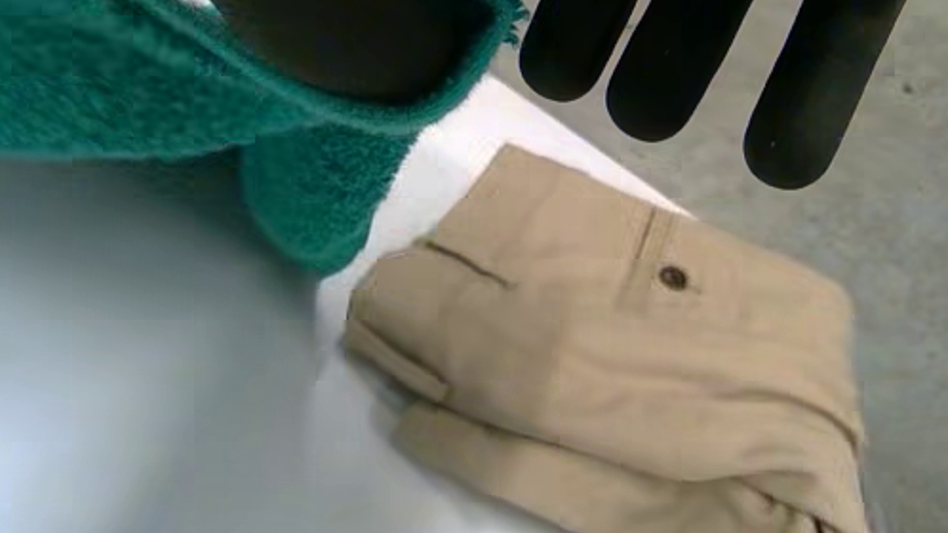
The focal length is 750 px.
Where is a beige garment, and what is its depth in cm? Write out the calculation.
Position in the image: (629, 372)
Edges: (373, 270), (857, 469)
Span in pixels = √((857 - 373)² + (469 - 270)²) = 523 px
True span ≈ 21.7 cm
Depth = focal length · true span / span in pixels = 750 · 21.7 / 523 = 31.1 cm
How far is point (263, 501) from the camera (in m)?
0.269
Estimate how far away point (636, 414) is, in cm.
29.8
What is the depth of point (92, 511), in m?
0.238
